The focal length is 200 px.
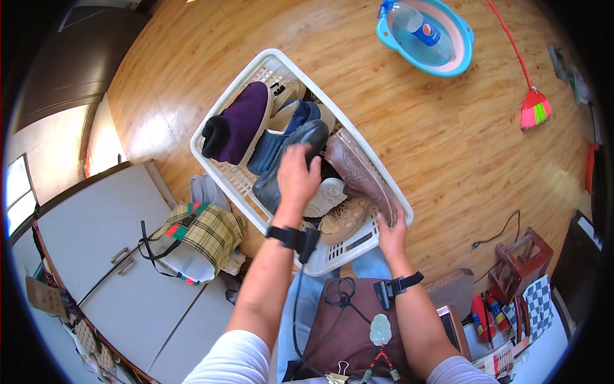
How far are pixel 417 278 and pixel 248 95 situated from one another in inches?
21.82

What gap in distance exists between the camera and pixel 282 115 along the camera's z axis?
50.2 cm

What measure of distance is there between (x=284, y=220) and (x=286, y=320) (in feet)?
1.095

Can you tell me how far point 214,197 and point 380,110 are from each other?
0.794m

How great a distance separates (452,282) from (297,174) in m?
0.971

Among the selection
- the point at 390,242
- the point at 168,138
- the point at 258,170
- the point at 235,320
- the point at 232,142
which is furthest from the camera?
the point at 168,138

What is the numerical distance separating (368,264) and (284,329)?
0.349 meters

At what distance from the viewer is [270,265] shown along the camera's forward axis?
30.0 cm

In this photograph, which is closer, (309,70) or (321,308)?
(321,308)

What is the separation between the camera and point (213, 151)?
0.474 m

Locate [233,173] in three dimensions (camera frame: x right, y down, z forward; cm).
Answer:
(-22.7, -6.2, 56.6)

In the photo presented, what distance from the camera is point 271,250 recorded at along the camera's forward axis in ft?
1.025

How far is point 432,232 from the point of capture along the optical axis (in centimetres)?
76.5

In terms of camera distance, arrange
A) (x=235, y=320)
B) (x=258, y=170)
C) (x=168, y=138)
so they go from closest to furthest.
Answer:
(x=235, y=320) < (x=258, y=170) < (x=168, y=138)

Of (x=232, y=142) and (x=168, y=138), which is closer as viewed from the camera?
(x=232, y=142)

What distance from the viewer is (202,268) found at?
0.797m

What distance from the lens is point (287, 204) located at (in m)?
0.348

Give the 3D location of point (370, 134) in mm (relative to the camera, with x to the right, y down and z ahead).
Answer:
(233, -219, 675)

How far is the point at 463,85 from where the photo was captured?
500mm

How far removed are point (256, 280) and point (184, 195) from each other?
85.9 cm

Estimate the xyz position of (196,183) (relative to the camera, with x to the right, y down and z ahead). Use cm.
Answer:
(-53.8, -5.1, 84.1)

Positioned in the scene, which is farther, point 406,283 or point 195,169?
point 195,169

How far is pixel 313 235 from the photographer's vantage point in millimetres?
360
